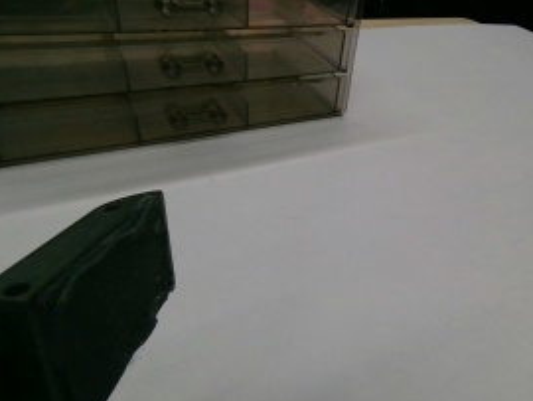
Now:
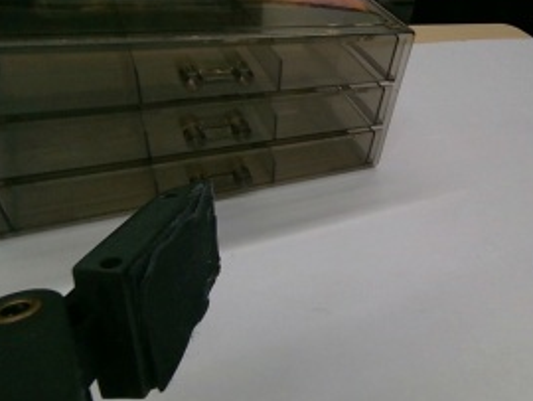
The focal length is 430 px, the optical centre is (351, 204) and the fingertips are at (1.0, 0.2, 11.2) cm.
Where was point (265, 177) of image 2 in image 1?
[239, 120]
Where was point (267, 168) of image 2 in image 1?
[241, 112]
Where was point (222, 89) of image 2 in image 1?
[194, 21]
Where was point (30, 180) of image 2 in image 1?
[16, 107]
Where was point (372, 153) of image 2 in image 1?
[338, 101]
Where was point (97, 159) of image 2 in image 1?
[80, 88]
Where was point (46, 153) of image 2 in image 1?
[31, 78]
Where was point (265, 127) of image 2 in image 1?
[236, 66]
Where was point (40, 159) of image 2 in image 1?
[25, 84]
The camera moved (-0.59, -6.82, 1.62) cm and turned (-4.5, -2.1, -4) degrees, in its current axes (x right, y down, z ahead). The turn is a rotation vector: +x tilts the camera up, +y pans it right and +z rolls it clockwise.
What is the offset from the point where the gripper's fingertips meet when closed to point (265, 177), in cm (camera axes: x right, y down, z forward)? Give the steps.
Match in image 1: (239, 120)
Lens distortion: small
With the camera's turn undone = (239, 120) rotated by (4.5, 2.1, 4) degrees = (261, 78)
Disparity in y = 78 - 177 = -99 px
Pixels from centre = 78 - 204 = -126 px
Depth = (focal length × move down - pixels from centre × move ahead) / disparity = (430 × (-6.82) - (-126) × 1.62) / (-99) = (-2932.6 - (-204.12)) / (-99) = -2728.48 / (-99) = 27.6 cm
Right of the camera = (x - centre x) × depth / focal length = (265 - 351) × 27.6 / 430 = -5.5 cm
Down from the camera = (y - centre y) × depth / focal length = (177 - 204) × 27.6 / 430 = -1.7 cm
From the fingertips = (right, down, depth) - fingertips = (-5.5, -1.7, 27.6) - (1.0, 0.2, 11.2) = (-6.5, -1.9, 16.4) cm
Between the fingers? no
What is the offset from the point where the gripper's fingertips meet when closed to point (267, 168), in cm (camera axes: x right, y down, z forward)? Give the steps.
Match in image 1: (241, 112)
Lens distortion: small
With the camera's turn undone = (241, 112) rotated by (4.5, 2.1, 4) degrees = (263, 70)
Disparity in y = 70 - 168 = -98 px
Pixels from centre = 70 - 204 = -134 px
Depth = (focal length × move down - pixels from centre × move ahead) / disparity = (430 × (-6.82) - (-134) × 1.62) / (-98) = (-2932.6 - (-217.08)) / (-98) = -2715.52 / (-98) = 27.7 cm
Right of the camera = (x - centre x) × depth / focal length = (267 - 351) × 27.7 / 430 = -5.4 cm
Down from the camera = (y - centre y) × depth / focal length = (168 - 204) × 27.7 / 430 = -2.3 cm
From the fingertips = (right, down, depth) - fingertips = (-5.4, -2.3, 27.7) - (1.0, 0.2, 11.2) = (-6.4, -2.5, 16.5) cm
Between the fingers? no
